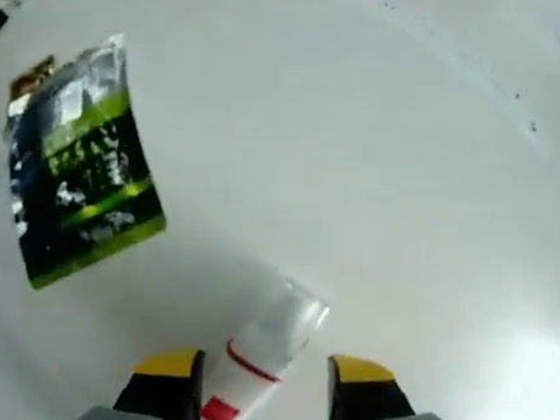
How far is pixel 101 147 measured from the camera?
12.3cm

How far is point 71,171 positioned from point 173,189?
0.072 meters

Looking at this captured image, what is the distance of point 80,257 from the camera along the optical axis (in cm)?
11.6

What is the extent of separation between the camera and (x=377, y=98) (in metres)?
0.143

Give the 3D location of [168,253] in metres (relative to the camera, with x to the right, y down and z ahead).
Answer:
(-0.056, 0.022, 0.123)

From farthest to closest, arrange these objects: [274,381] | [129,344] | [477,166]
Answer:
1. [477,166]
2. [129,344]
3. [274,381]

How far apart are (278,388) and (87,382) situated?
12.6 cm

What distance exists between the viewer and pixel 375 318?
0.127 metres

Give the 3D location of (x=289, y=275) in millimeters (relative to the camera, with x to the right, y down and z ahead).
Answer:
(5, 32, 126)

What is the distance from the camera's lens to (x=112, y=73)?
0.130 m

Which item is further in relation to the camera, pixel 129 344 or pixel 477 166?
pixel 477 166

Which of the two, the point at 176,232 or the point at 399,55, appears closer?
the point at 176,232

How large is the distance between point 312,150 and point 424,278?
0.097 metres

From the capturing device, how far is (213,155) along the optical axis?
13.1cm

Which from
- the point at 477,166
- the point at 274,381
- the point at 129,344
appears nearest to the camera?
the point at 274,381

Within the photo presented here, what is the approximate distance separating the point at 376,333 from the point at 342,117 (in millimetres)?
122

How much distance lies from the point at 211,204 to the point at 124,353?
101 mm

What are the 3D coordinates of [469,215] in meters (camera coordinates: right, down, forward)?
(0.127, 0.000, 0.141)

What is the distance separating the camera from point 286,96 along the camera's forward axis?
0.138 metres

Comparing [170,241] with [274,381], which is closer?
[274,381]

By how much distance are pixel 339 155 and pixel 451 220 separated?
0.083 meters

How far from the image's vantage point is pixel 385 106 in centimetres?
14.3

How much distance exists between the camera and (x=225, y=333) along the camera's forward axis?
0.394ft
